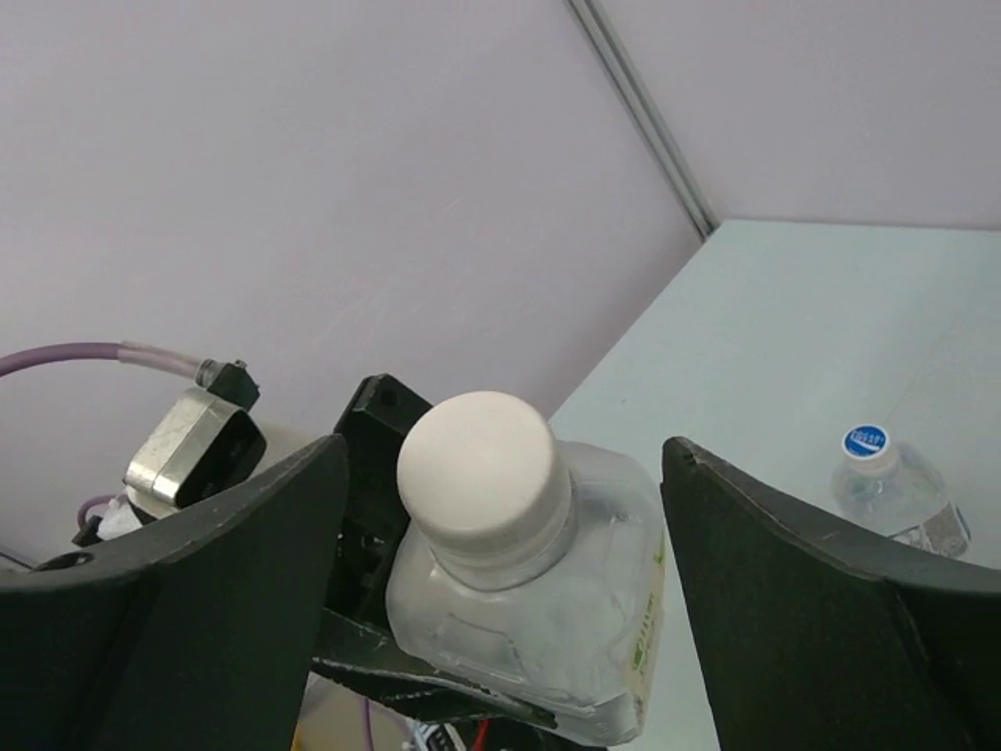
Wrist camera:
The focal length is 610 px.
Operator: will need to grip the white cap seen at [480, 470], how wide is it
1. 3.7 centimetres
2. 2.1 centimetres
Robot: 1
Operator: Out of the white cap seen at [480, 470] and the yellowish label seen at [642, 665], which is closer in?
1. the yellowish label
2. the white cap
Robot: 2
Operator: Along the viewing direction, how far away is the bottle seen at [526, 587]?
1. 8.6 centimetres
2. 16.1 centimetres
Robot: 2
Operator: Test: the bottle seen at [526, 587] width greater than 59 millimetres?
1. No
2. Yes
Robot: 2
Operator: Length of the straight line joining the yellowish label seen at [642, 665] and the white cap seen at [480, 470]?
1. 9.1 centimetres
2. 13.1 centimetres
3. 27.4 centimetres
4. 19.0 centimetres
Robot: 1
